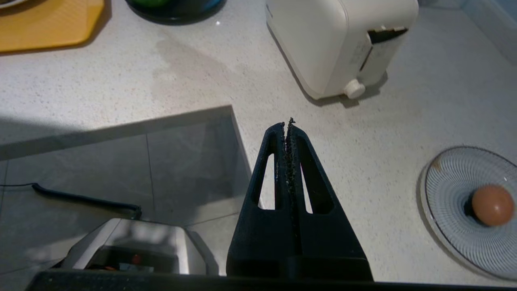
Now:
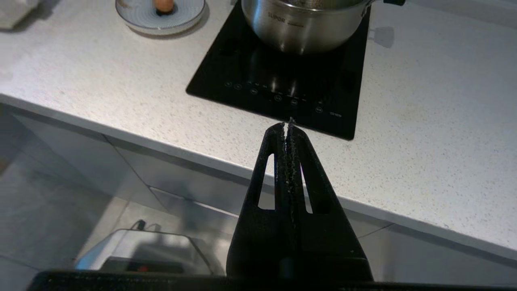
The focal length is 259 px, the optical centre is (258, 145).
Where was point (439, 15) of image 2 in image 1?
out of view
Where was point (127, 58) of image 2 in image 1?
[220, 52]
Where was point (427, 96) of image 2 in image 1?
out of view
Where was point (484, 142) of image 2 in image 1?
out of view
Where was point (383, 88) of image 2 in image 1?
[504, 141]
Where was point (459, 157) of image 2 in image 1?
out of view
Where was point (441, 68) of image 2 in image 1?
out of view
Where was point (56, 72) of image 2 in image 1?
[147, 53]
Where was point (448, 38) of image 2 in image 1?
out of view
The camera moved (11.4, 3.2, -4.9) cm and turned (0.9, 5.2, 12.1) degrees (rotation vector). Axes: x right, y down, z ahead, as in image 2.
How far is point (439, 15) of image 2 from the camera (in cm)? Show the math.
Same point in image 1: out of view, so can't triangulate
Depth ~ 62.8 cm
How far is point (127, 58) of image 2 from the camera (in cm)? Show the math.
Same point in image 1: (220, 52)
Lens distortion: small
Corrected for the turn = (220, 52) rotated by (-0.9, -5.2, -12.1) degrees = (177, 67)
Disparity in x = 177 - 127 = 50 px
Pixels from centre = 177 - 258 = -81 px
Depth = (focal length * move right - pixels from centre * move ahead) / disparity = (259 * 11.4 - (-81) * (-4.9)) / 50 = (2952.6 - 396.9) / 50 = 2555.7 / 50 = 51.1 cm
